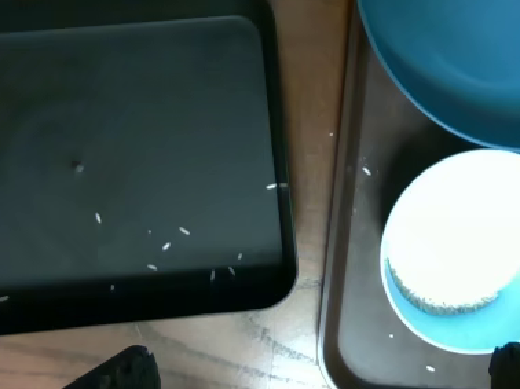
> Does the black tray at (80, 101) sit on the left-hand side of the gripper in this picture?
yep
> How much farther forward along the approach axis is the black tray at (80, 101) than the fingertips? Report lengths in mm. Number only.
209
